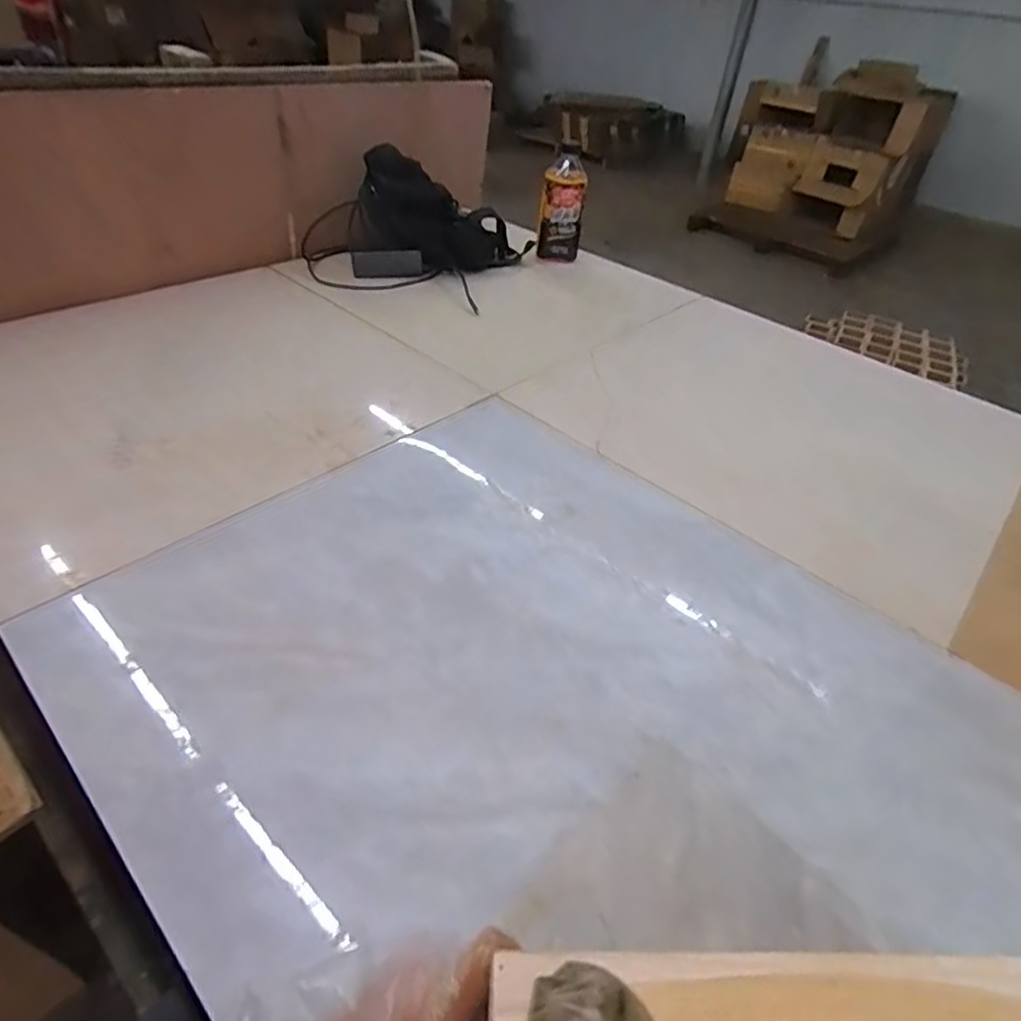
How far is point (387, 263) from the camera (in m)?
1.125
